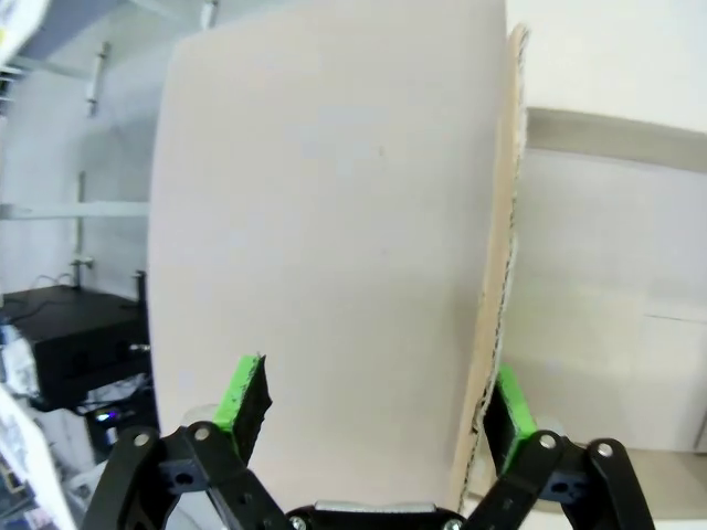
**I'm trying to figure out if the spot at pixel (497, 87) or the spot at pixel (350, 487) is closer to the camera. Which? Reply in plain English.**
When the spot at pixel (497, 87) and the spot at pixel (350, 487) are compared by distance to the camera, the closer is the spot at pixel (497, 87).

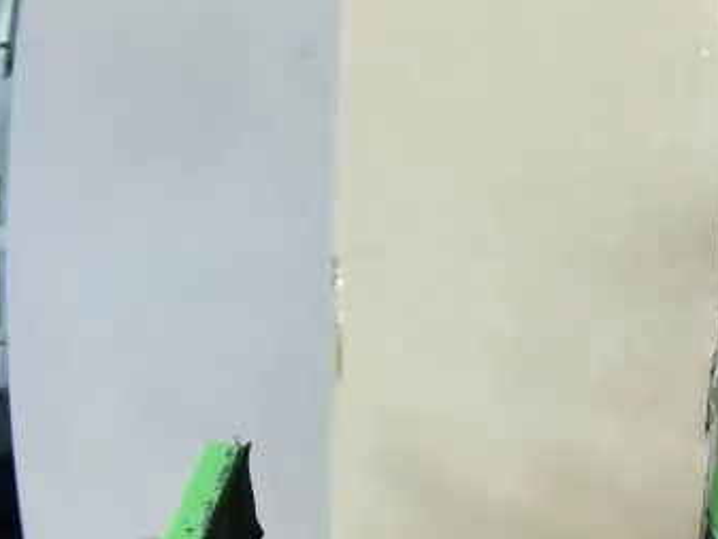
**I'm trying to figure out if the spot at pixel (542, 103) or the spot at pixel (101, 309) is closer to the camera. Which? Reply in plain English.**
When the spot at pixel (542, 103) and the spot at pixel (101, 309) are compared by distance to the camera, the closer is the spot at pixel (542, 103).

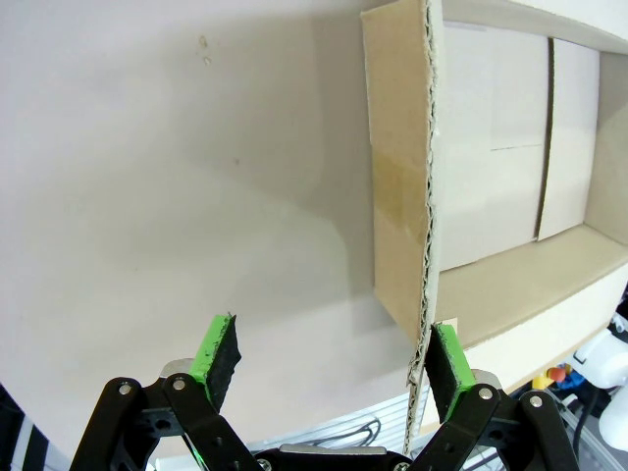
**I'm trying to figure out if the spot at pixel (204, 135) or the spot at pixel (561, 178) is closer to the camera. Which? Reply in plain English.**
When the spot at pixel (204, 135) and the spot at pixel (561, 178) are compared by distance to the camera, the closer is the spot at pixel (204, 135).

